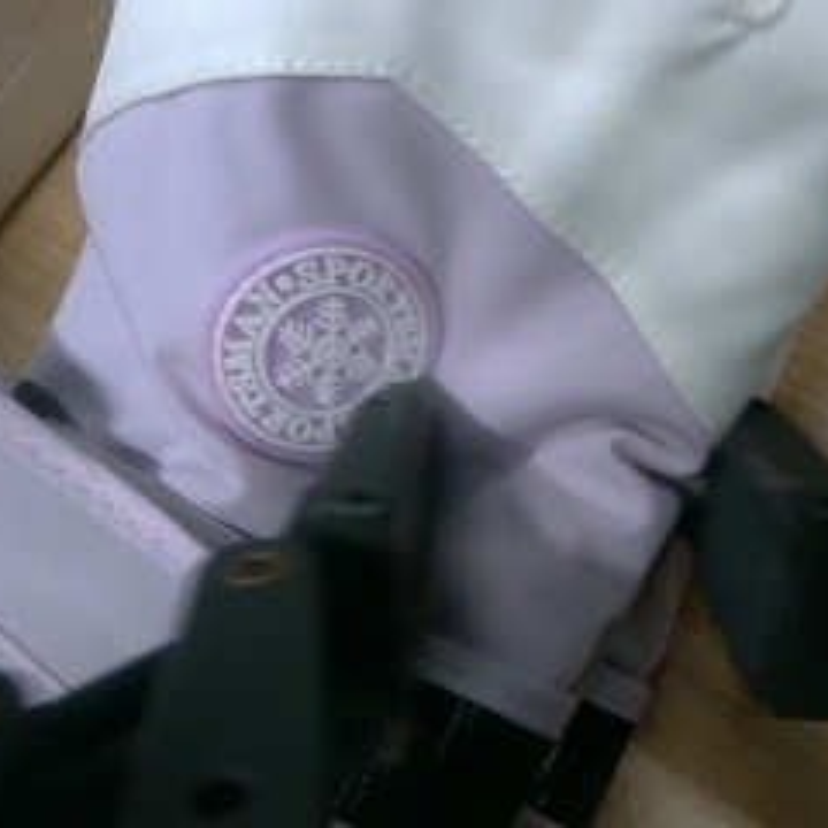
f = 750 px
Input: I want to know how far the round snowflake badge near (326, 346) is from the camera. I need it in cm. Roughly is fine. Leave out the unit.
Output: 9
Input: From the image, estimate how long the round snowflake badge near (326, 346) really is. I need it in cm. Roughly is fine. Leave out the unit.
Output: 3
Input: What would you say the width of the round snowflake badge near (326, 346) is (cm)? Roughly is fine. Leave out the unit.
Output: 2
